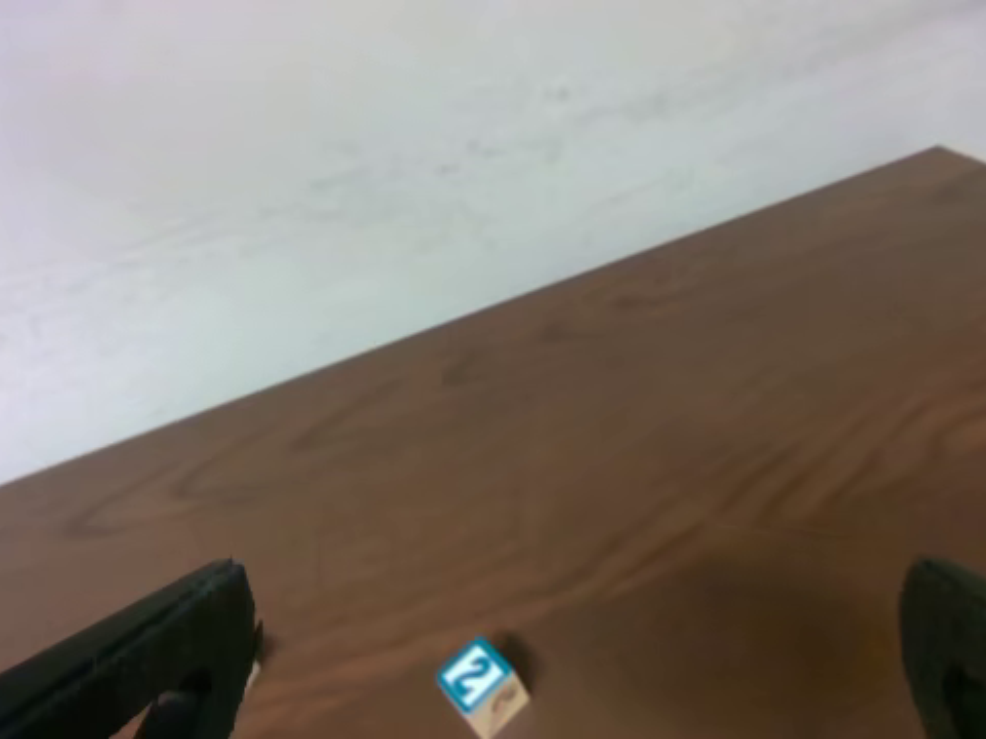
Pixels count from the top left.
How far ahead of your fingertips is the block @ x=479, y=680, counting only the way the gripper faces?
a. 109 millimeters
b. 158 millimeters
b
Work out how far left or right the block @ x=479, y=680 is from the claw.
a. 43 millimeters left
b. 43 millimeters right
a
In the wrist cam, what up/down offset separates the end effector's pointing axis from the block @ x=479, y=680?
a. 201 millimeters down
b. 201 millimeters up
a
